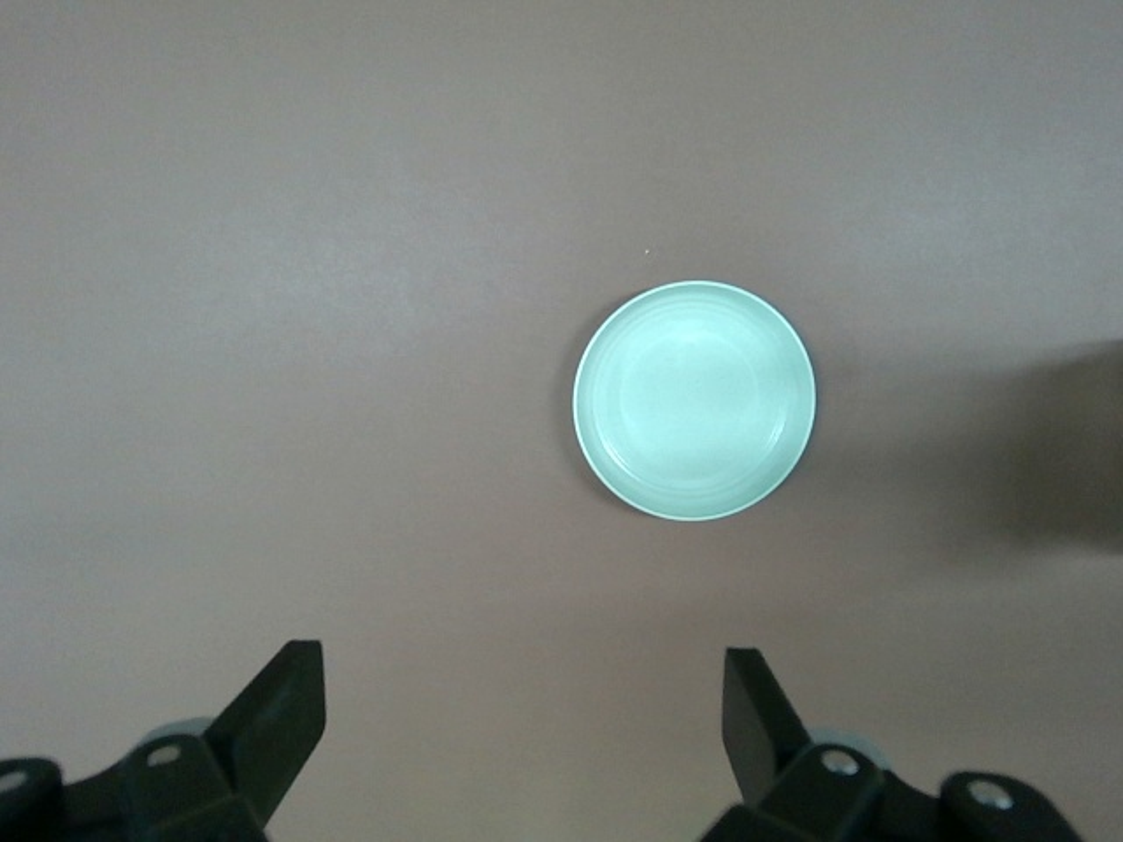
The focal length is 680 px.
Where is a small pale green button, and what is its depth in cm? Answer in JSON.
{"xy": [695, 381], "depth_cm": 53.4}
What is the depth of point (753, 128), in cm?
50.6
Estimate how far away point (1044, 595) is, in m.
0.547
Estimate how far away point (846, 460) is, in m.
0.539
